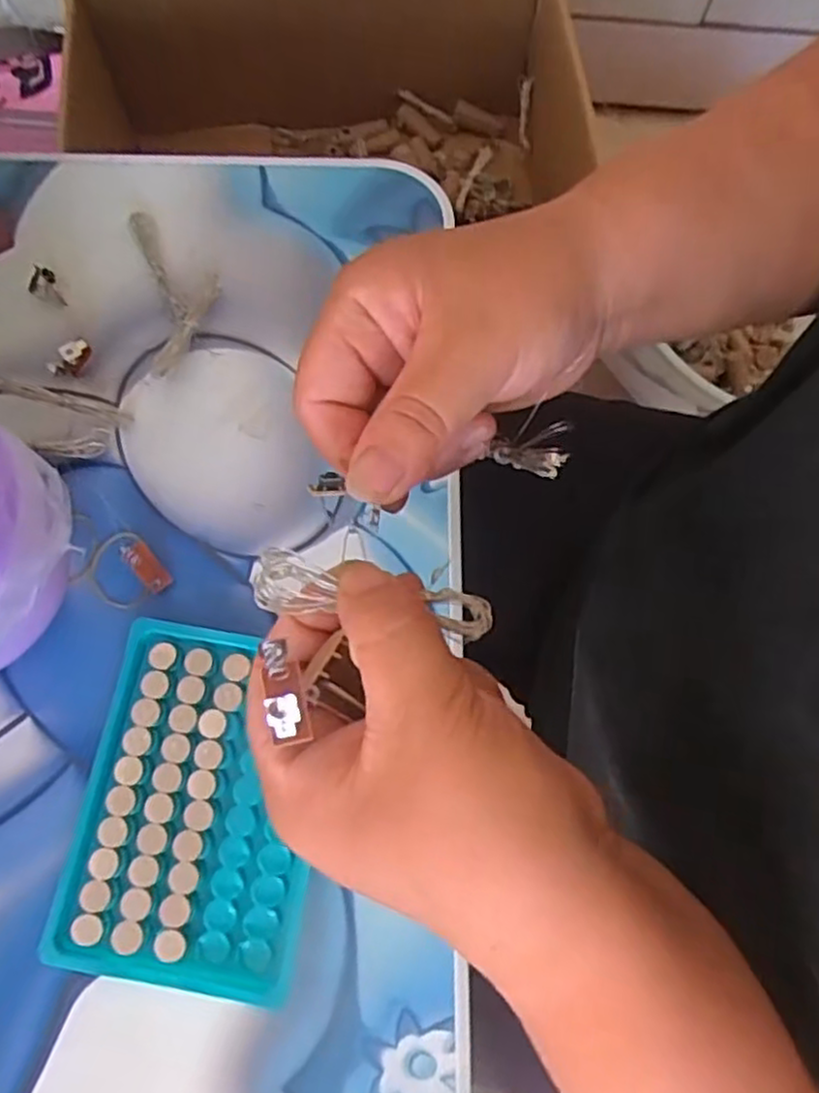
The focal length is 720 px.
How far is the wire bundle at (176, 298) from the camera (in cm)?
36.4
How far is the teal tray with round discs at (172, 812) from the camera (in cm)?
28.9
